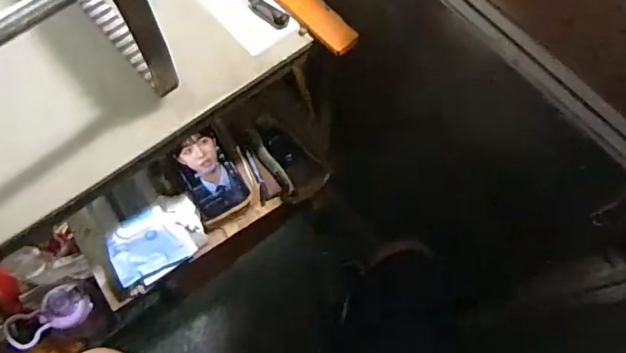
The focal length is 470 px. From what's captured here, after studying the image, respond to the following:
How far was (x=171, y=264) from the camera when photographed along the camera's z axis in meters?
0.620

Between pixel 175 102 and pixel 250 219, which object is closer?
pixel 175 102

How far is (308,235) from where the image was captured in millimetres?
977

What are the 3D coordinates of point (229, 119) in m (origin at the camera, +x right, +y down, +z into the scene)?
(-0.126, -0.086, 0.707)

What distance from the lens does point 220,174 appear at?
662mm

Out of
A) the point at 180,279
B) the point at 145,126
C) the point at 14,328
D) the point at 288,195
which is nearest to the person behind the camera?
the point at 145,126

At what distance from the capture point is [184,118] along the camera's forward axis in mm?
481

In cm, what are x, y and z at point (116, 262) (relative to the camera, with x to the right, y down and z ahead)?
(-24.4, 10.6, 58.3)

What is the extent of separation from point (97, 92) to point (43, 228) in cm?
14.8

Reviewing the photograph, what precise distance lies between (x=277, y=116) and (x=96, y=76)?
29.3 cm

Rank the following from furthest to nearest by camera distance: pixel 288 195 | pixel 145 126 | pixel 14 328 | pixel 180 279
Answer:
pixel 180 279 → pixel 14 328 → pixel 288 195 → pixel 145 126

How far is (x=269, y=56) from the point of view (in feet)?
1.661

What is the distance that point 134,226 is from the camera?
595 millimetres

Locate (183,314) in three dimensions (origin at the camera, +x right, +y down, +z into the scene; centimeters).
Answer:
(-31.0, 33.0, 112.0)

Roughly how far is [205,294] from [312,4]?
0.843 meters

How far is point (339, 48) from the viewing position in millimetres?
500

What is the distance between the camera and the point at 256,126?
0.714 m

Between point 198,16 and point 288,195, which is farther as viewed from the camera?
point 288,195

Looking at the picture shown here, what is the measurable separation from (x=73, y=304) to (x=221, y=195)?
0.939 feet

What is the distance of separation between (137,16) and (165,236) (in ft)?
1.042

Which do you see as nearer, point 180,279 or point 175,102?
point 175,102

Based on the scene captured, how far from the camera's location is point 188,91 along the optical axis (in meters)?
0.493

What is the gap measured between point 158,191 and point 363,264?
1.392ft
